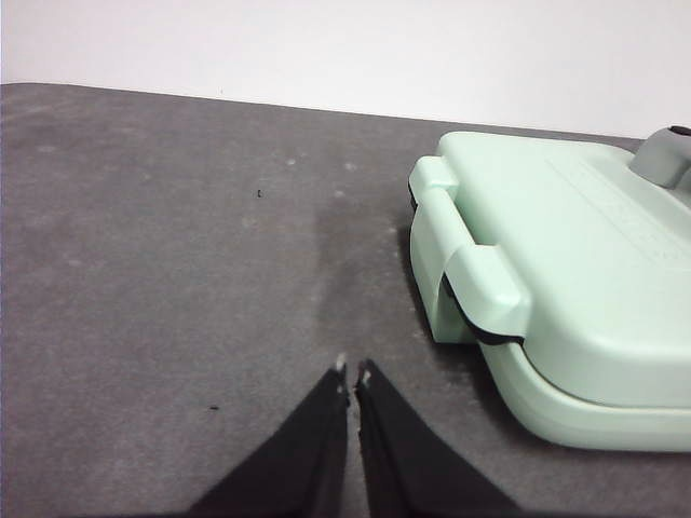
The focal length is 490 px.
Prompt: What about the lid at pixel 594,237, within 10cm of the jaw tips? Answer yes or no.
Response: no

